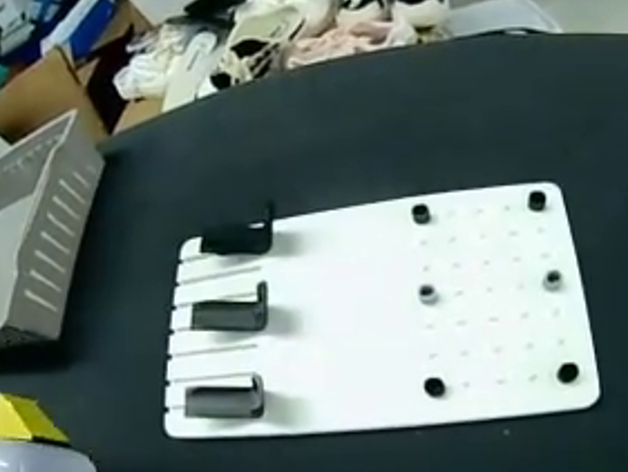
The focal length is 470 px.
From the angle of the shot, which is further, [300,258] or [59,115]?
[59,115]

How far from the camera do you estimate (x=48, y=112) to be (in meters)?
1.391

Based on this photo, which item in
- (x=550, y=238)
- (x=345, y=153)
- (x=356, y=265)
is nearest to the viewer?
(x=550, y=238)

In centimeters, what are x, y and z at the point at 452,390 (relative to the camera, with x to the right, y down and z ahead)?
(8.2, 9.1, 26.1)

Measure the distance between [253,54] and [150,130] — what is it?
1.138 ft

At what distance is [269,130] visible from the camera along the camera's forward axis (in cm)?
43.9

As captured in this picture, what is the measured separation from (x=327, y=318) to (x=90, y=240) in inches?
11.85

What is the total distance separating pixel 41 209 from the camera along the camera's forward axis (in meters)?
0.419

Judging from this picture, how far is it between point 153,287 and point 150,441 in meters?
0.132

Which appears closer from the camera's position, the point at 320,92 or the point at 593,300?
the point at 593,300

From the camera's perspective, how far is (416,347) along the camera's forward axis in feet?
0.922

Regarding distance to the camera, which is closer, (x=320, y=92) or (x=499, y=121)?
(x=499, y=121)

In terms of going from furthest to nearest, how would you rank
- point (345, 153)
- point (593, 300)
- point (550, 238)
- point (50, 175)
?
1. point (50, 175)
2. point (345, 153)
3. point (550, 238)
4. point (593, 300)

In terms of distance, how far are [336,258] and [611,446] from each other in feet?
0.726

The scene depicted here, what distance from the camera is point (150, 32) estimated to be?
1804 mm

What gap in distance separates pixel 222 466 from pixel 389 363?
0.140 meters

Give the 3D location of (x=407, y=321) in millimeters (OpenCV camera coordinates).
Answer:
(59, 54, 291)

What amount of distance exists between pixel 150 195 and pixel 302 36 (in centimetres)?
53.8

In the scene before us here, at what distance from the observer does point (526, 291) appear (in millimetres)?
273

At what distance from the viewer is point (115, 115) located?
156.9 cm

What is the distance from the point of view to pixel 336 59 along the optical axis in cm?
46.4

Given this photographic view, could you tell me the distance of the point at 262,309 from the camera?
292 millimetres

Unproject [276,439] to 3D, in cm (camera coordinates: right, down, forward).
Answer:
(-2.9, 13.3, 29.3)
